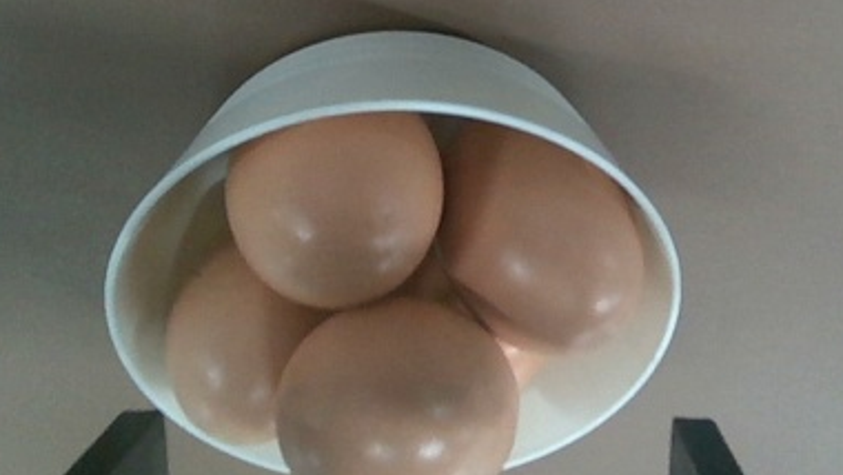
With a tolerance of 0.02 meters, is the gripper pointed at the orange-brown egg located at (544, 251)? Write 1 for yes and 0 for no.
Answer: 0
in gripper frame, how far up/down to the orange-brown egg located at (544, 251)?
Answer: Shift 35 millimeters up.
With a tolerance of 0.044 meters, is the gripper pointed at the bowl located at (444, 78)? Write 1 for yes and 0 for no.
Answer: 0
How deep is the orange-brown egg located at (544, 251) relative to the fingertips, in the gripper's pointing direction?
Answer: It's 8 millimeters.
